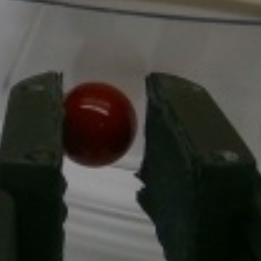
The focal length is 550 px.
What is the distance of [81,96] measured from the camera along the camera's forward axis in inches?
3.88

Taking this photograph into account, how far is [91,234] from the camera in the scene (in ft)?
0.53

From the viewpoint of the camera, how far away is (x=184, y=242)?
0.268ft

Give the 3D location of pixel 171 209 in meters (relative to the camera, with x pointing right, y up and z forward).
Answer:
(0.006, -0.012, 0.087)

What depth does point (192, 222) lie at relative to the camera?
79mm

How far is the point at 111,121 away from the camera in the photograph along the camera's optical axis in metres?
0.10

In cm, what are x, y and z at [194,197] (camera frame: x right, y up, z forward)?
(0.8, -0.9, 7.8)

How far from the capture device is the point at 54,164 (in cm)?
7.4

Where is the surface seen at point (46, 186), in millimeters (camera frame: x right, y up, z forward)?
(-12, -8, 74)

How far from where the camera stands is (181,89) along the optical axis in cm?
9.8

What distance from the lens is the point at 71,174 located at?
0.558 ft

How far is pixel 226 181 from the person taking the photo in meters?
0.08
